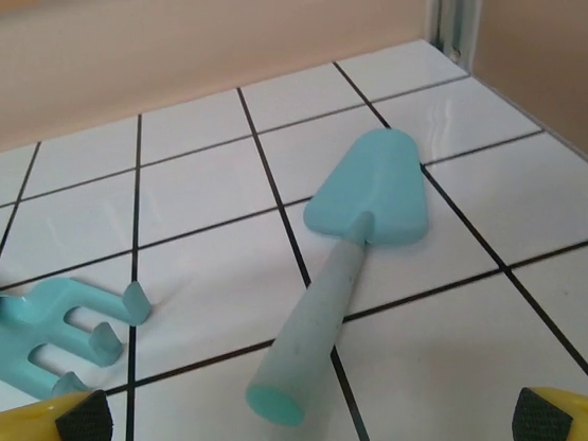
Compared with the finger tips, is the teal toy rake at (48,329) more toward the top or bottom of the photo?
top
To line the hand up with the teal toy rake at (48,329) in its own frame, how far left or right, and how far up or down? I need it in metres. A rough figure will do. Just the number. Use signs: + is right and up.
-0.14, -0.07
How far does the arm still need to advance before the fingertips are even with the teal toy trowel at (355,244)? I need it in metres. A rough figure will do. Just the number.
0.14
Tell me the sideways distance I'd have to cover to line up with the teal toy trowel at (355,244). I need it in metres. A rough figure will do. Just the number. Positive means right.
0.03
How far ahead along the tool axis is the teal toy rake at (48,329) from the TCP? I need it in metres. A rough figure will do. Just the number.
0.12
